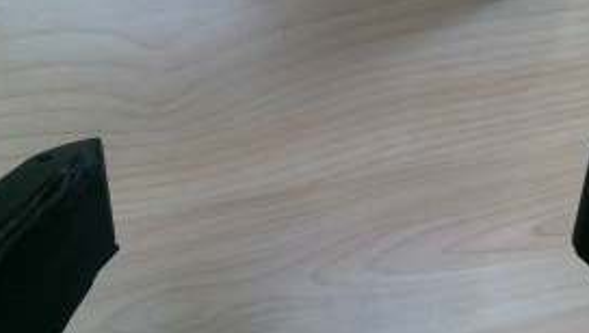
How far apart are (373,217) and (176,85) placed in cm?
11.1

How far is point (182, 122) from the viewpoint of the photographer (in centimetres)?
20.8

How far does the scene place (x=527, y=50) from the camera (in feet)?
0.754

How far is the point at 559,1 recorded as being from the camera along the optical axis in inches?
9.02

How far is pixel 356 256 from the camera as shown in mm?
230

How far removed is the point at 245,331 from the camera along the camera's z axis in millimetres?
226

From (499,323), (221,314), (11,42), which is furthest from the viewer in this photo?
(499,323)

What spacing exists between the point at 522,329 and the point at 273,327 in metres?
0.132

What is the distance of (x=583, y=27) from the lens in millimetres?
233

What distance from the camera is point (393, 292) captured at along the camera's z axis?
0.772ft

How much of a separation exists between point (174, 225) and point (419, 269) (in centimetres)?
12.1

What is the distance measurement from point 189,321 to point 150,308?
0.062 feet

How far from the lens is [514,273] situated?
0.803 ft

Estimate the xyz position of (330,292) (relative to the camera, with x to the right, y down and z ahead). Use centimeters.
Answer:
(1.7, 6.1, 23.0)

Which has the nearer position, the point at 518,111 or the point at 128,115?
the point at 128,115

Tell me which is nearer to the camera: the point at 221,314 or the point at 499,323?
the point at 221,314

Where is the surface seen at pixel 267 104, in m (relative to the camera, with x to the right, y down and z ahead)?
(-0.012, -0.028, 0.213)

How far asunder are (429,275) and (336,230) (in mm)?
54

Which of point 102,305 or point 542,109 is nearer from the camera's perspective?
point 102,305

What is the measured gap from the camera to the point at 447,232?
23.6cm

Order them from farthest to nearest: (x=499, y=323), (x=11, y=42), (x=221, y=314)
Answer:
1. (x=499, y=323)
2. (x=221, y=314)
3. (x=11, y=42)

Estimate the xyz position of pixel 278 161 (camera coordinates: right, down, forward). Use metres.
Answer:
(-0.008, -0.003, 0.218)
